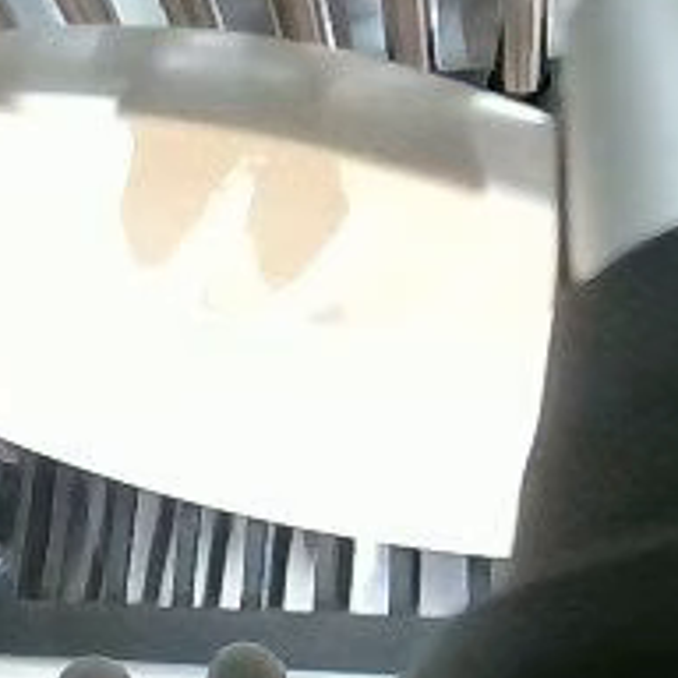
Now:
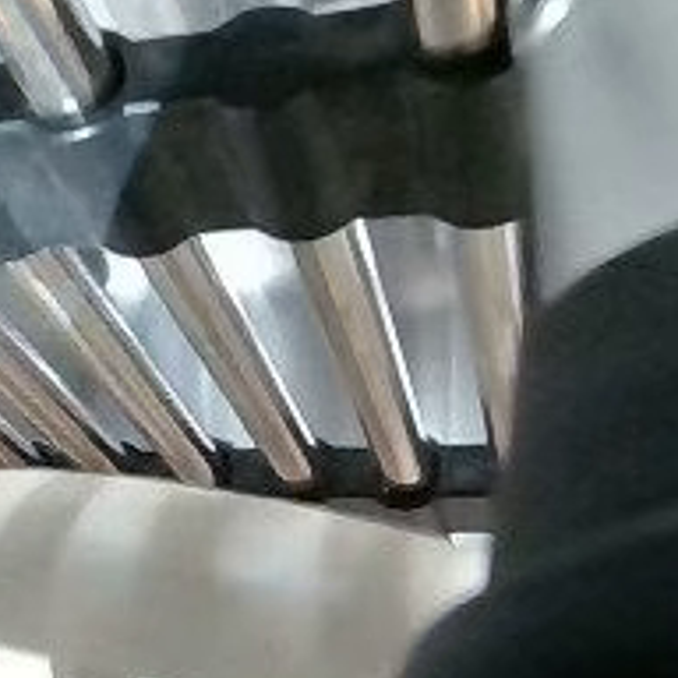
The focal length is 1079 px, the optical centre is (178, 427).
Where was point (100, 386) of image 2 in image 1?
out of view
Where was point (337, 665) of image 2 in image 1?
[253, 109]
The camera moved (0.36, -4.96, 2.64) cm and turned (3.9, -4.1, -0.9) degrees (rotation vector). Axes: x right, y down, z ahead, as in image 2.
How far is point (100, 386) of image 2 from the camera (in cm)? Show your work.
Same point in image 1: out of view, so can't triangulate
Estimated depth ≈ 14.3 cm
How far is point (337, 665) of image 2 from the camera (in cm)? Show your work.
Same point in image 1: (253, 109)
Lens distortion: small
Without the rotation = (253, 109) rotated by (-3.9, 4.1, 0.9) degrees = (334, 187)
Shift in y = 187 - 665 = -478 px
Pixels from centre = 187 - 427 = -240 px
Depth = (focal length * move down - pixels from centre * move ahead) / shift = (1079 * (-4.96) - (-240) * 2.64) / (-478) = (-5351.84 - (-633.6)) / (-478) = -4718.24 / (-478) = 9.9 cm
